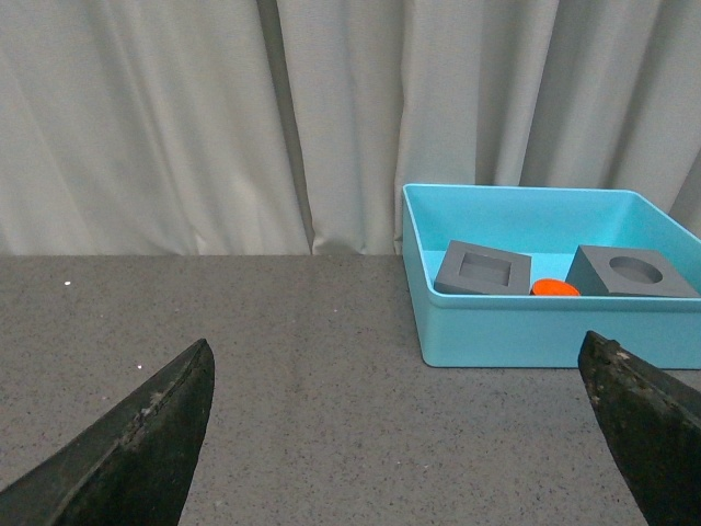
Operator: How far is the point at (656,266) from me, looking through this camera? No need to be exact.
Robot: around 48 centimetres
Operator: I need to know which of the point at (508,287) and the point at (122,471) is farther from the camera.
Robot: the point at (508,287)
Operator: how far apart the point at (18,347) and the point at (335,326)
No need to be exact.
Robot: around 34 centimetres
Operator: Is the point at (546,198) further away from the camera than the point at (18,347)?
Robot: yes
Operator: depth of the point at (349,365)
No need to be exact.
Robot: around 46 centimetres
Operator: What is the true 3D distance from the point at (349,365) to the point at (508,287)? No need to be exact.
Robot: around 18 centimetres
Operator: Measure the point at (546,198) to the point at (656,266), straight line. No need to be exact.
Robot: around 17 centimetres
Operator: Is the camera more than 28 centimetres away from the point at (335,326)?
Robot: yes
